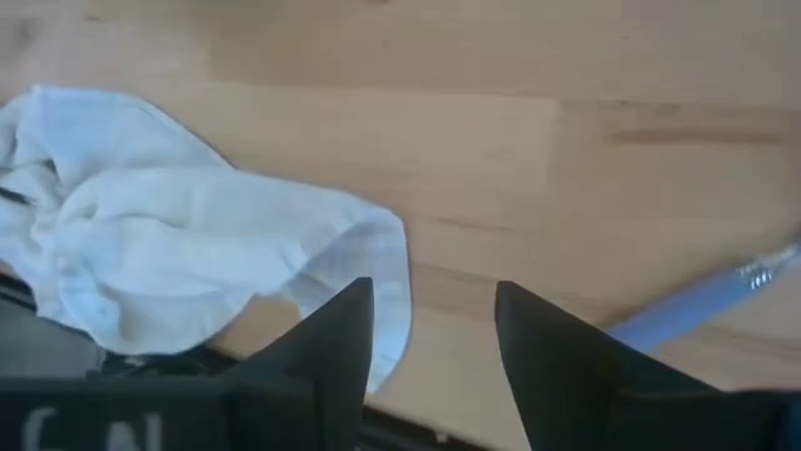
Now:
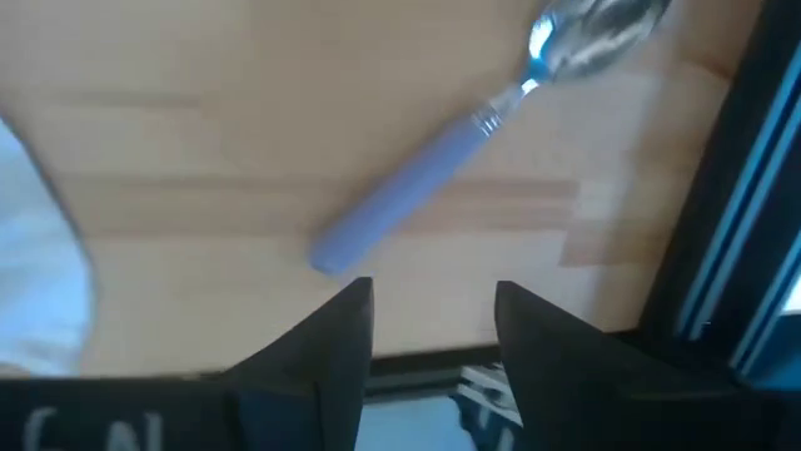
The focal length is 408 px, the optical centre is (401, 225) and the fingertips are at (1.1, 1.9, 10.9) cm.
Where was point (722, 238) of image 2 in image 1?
out of view
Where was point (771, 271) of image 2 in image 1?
out of view
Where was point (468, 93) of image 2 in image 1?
[741, 248]
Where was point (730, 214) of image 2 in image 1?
out of view
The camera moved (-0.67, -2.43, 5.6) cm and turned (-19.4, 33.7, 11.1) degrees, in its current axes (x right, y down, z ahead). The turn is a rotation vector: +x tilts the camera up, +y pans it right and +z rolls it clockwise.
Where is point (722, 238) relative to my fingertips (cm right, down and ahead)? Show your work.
In image 1: out of view, so can't triangulate
Depth ≈ 20.2 cm
Right of the camera ≈ 16.2 cm
Down from the camera ≈ 0.7 cm
Offset = (right, down, depth) - fingertips = (16.2, 0.7, 20.2) - (1.1, 1.9, 10.9) = (15.1, -1.2, 9.3) cm
If I closed now, would that point be between the fingertips? no
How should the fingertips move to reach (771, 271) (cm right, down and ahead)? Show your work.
In image 1: out of view, so can't triangulate
Depth ≈ 20.5 cm
Right of the camera ≈ 18.9 cm
Down from the camera ≈ 2.3 cm
Offset = (right, down, depth) - fingertips = (18.9, 2.3, 20.5) - (1.1, 1.9, 10.9) = (17.8, 0.4, 9.6) cm
If I closed now, would that point be between the fingertips? no
